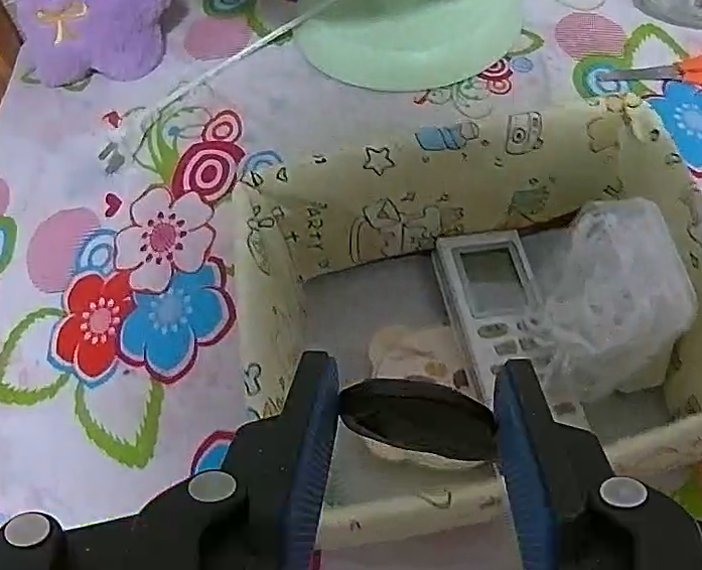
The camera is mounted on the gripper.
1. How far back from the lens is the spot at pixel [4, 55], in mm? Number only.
479
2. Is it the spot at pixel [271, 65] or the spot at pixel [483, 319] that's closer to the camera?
spot at pixel [483, 319]
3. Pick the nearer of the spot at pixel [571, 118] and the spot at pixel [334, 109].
spot at pixel [571, 118]
